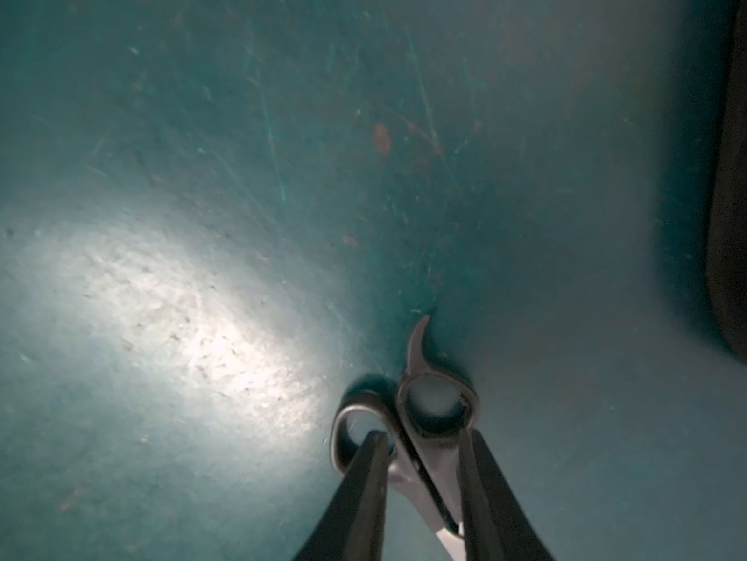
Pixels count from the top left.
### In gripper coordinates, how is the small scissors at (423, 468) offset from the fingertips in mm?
right 5 mm, down 20 mm, forward 10 mm

